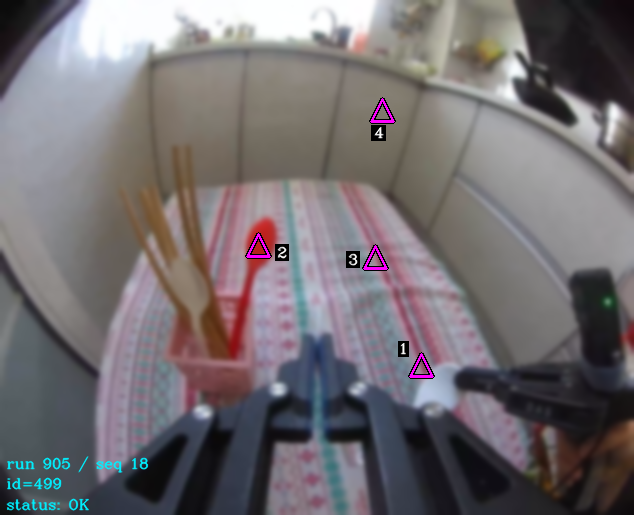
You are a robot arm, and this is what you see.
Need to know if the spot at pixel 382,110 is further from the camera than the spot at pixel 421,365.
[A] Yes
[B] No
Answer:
A
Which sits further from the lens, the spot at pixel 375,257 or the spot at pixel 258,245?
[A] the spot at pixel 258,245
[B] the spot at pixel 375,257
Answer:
B
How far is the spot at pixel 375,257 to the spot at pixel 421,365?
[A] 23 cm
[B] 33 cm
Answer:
A
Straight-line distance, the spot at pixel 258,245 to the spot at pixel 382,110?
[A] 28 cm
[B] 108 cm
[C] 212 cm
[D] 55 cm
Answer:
B
